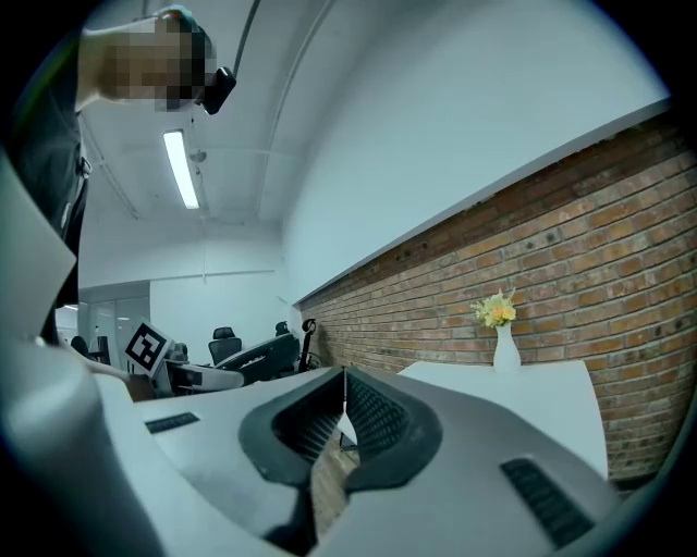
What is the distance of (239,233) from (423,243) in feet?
10.028

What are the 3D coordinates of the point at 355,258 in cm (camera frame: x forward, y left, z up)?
(107.8, -4.6, 15.8)

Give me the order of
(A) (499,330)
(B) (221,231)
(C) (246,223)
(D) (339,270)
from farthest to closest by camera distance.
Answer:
(C) (246,223)
(B) (221,231)
(D) (339,270)
(A) (499,330)

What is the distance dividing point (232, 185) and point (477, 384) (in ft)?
10.332

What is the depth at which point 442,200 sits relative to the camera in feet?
1.821

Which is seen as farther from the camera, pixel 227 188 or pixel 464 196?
pixel 227 188

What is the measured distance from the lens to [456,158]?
1.536 ft

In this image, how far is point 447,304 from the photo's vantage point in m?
0.712

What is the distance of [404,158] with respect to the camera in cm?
66.3

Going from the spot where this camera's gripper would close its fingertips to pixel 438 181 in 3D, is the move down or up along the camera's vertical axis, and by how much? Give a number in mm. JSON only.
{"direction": "up", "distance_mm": 460}

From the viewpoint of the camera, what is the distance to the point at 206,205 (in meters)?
2.028

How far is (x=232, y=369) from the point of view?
0.207m

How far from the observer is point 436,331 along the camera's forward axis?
762 millimetres

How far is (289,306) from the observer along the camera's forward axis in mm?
2694

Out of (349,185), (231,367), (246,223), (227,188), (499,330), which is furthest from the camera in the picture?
(246,223)

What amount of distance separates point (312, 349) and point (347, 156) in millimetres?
2502

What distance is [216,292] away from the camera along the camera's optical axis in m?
2.220

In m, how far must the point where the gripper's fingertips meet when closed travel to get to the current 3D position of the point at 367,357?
1.289

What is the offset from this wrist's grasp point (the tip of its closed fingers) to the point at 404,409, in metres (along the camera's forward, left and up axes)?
(-0.047, -0.031, -0.003)

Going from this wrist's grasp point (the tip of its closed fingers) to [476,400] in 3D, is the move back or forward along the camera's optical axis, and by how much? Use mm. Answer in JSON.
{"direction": "back", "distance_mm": 50}

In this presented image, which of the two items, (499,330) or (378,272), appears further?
(378,272)

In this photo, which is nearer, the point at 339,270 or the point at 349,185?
the point at 349,185

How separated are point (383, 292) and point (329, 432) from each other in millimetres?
1013

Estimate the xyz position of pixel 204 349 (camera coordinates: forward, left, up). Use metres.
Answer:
(1.913, 2.186, -1.022)

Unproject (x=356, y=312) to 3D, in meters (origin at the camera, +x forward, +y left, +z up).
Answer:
(1.350, -0.066, -0.254)

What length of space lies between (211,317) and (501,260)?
10.548 feet

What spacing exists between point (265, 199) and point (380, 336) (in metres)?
2.618
